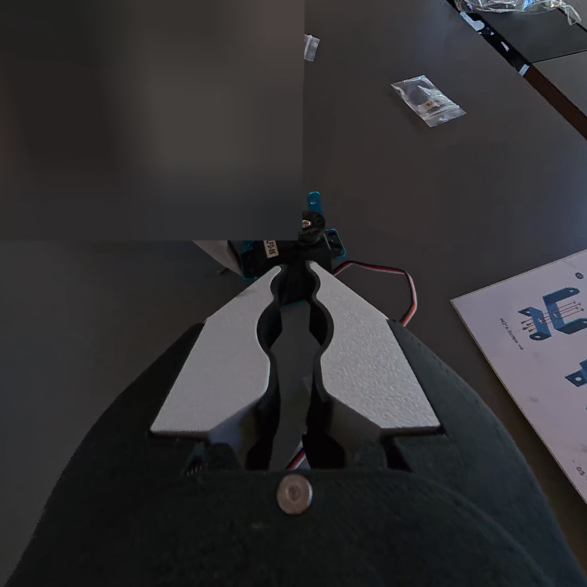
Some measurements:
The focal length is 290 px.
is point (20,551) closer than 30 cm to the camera Yes.
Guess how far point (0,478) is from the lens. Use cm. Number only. 15.6
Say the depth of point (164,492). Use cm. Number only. 5.1
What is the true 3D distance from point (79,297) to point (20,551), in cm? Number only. 13.1
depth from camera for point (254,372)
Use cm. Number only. 7.8
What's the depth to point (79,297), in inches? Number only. 7.6
